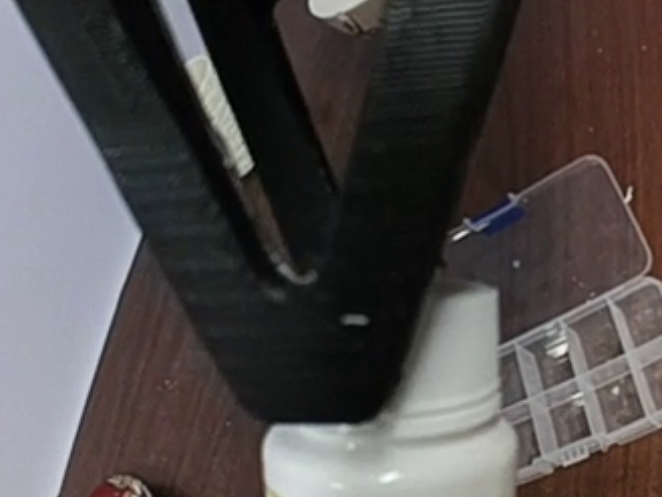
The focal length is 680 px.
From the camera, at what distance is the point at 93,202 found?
0.709 metres

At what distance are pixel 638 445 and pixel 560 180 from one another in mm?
159

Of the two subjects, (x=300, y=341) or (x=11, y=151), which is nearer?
(x=300, y=341)

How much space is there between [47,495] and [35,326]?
17.1 centimetres

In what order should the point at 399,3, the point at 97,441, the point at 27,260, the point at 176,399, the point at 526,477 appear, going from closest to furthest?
the point at 399,3 < the point at 526,477 < the point at 176,399 < the point at 97,441 < the point at 27,260

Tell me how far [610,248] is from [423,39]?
0.300 m

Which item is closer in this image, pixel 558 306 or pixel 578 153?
pixel 558 306

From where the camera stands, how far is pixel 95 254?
0.700 metres

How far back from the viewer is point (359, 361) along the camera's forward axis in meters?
0.065

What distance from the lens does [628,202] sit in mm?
325

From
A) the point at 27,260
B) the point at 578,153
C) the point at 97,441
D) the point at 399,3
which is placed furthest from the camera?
the point at 27,260

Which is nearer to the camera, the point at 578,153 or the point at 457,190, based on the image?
the point at 457,190

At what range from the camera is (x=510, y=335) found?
34.4 centimetres

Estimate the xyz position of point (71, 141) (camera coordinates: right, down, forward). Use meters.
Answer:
(-0.285, -0.112, 0.699)

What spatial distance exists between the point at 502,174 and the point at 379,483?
346 mm

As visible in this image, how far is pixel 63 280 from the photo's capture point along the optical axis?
2.201 feet

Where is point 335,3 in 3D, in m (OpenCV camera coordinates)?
(0.002, -0.193, 0.511)

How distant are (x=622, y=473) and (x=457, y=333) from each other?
24.0cm

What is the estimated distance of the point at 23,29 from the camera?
26.44 inches

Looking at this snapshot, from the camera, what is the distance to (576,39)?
40.1cm

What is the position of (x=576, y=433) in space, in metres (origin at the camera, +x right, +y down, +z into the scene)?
(0.111, 0.087, 0.290)

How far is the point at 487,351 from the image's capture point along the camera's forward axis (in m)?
0.077

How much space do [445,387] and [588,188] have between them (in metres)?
0.305
